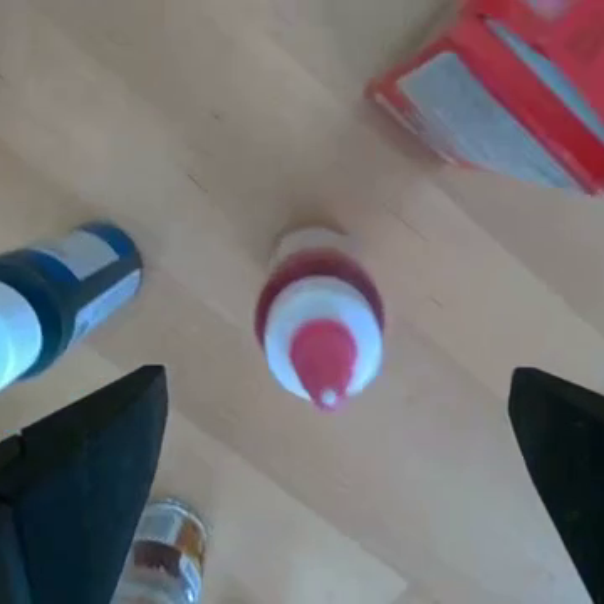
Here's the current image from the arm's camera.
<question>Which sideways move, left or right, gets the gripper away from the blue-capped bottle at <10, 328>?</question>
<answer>Right</answer>
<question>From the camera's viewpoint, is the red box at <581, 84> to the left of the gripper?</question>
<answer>Nope</answer>
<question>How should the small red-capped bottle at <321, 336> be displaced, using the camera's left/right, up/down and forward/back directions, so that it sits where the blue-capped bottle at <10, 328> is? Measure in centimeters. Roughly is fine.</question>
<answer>Left: 7 cm, up: 0 cm, forward: 1 cm</answer>
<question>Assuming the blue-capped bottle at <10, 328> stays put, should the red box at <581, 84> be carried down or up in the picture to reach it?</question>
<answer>Down</answer>
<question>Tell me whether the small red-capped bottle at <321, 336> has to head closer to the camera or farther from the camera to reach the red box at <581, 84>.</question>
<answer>Closer</answer>
